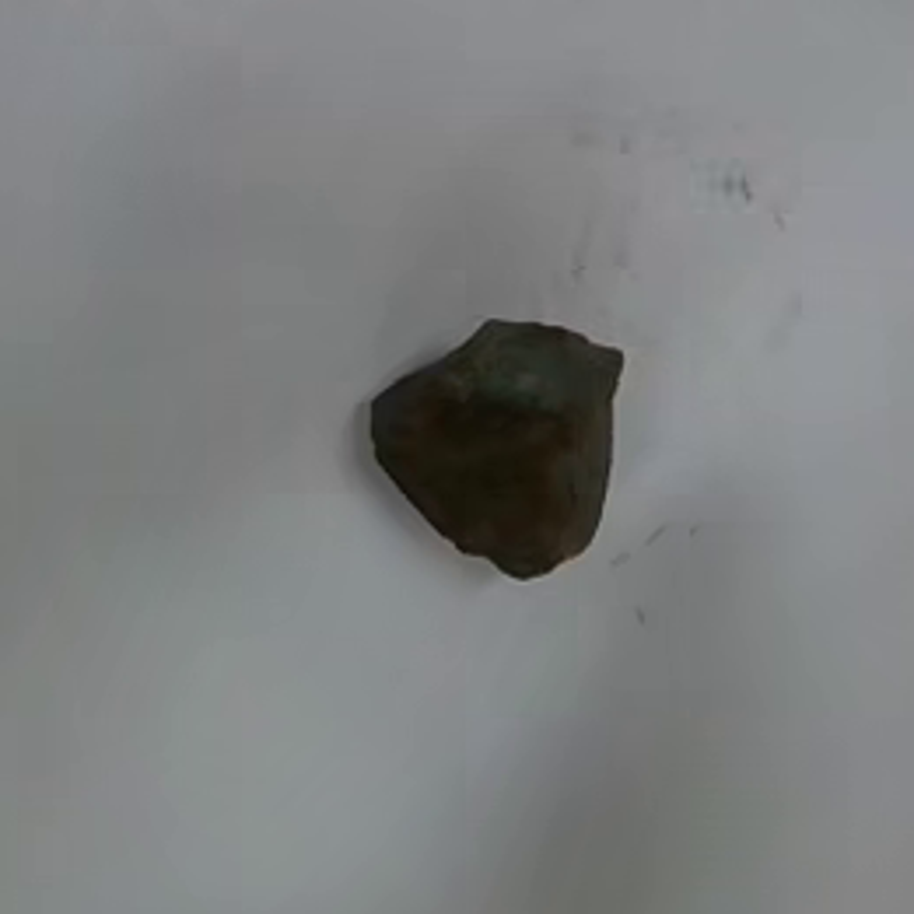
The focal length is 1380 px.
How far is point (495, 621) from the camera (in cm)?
15.9
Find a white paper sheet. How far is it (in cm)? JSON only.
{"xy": [208, 877], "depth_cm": 17.0}
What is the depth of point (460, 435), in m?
0.14
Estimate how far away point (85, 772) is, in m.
0.16
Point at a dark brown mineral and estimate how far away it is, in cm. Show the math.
Location: (495, 435)
Endpoints: (373, 433), (609, 459)
Size in the image = √((609 - 373)² + (459 - 433)²) = 237 px
Physical size ≈ 2.4 cm
Distance from the camera = focal length × physical size / size in the image = 1380 × 2.4 / 237 = 14.0 cm
